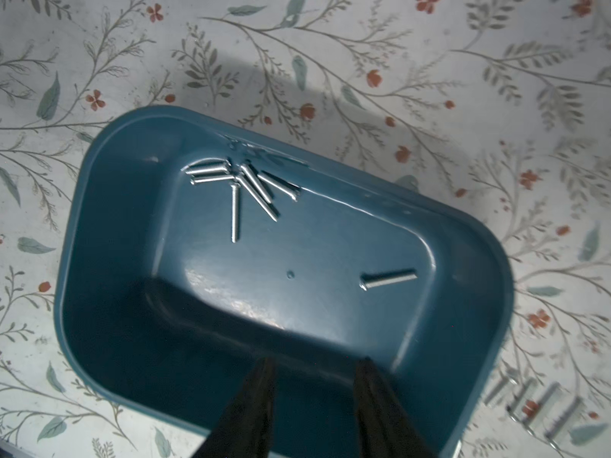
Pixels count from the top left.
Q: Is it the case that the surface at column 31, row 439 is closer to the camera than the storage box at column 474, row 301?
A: no
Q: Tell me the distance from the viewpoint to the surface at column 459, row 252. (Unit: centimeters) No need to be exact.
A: Its depth is about 18 cm.
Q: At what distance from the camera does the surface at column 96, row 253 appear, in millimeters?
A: Maybe 163 mm.
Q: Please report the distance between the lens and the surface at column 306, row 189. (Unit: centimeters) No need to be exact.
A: Depth: 20 cm.
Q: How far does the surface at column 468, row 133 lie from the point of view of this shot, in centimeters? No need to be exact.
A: The depth is 19 cm.
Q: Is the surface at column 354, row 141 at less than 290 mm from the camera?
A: yes
